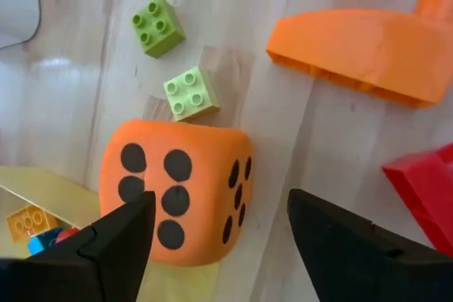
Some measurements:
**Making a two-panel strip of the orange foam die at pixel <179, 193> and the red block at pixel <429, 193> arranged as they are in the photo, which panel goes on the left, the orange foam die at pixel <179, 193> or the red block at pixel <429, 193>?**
the orange foam die

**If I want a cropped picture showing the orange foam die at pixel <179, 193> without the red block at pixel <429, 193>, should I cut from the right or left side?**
right

